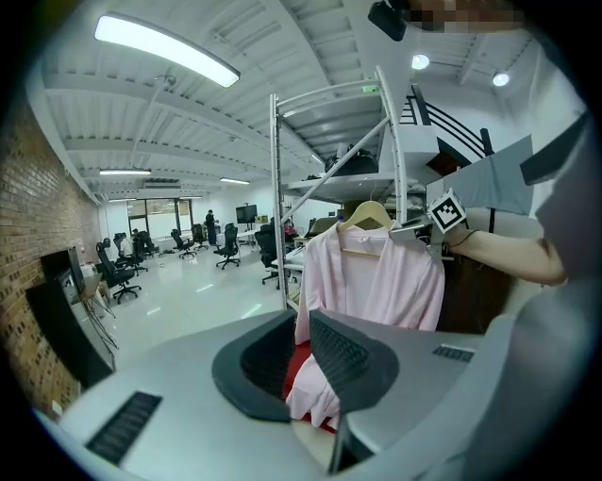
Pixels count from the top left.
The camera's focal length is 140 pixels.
camera-to-pixel 400,181 distance (metres): 0.53
pixel 241,142 distance from lens (metres): 2.86
farther target (pixel 189,155, pixel 203,168): pixel 203,168
pixel 357,278-to-pixel 180,212 depth gap (metres): 4.59
